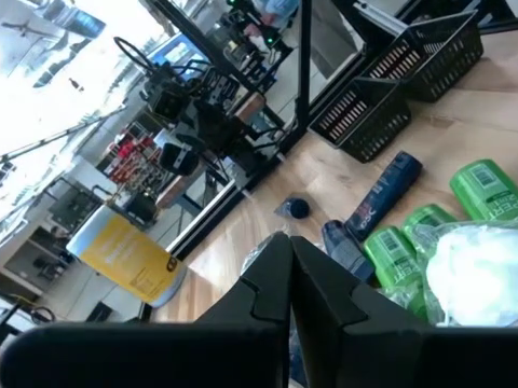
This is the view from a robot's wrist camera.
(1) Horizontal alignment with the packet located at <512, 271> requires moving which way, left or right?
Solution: Right.
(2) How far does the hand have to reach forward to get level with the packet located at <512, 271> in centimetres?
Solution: Roughly 5.8 cm.
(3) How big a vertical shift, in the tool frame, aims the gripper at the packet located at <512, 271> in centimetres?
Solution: Down: 4.1 cm.
